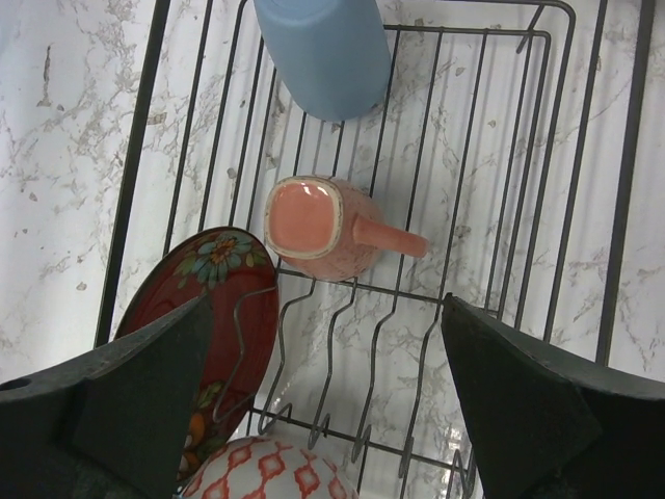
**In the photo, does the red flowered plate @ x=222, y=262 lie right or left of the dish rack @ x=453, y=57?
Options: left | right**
left

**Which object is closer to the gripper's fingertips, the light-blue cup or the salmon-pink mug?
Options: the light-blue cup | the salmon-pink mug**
the salmon-pink mug

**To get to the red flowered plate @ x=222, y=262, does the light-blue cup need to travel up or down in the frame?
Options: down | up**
down

